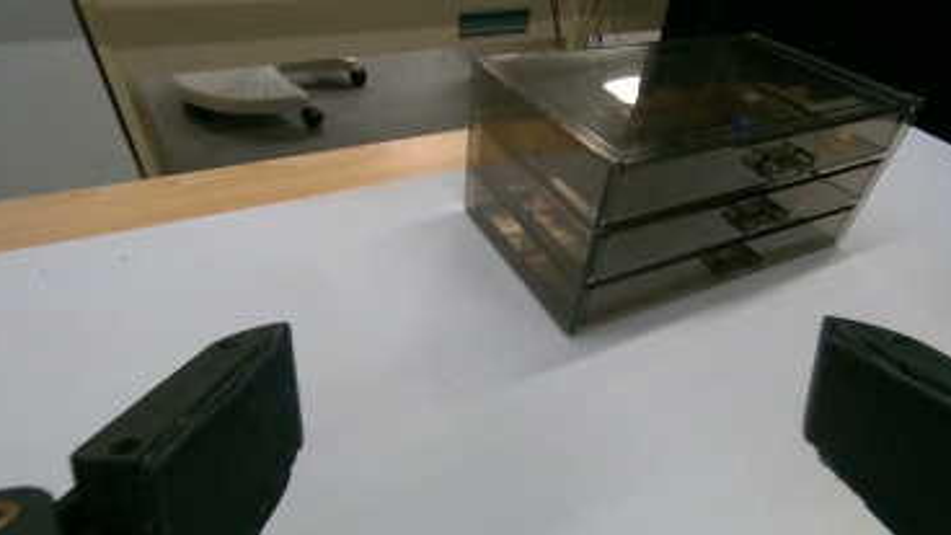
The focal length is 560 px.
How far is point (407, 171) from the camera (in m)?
0.451
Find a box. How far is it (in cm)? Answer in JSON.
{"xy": [683, 166], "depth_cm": 25.9}
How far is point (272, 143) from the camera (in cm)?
159.8
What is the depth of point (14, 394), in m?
0.249
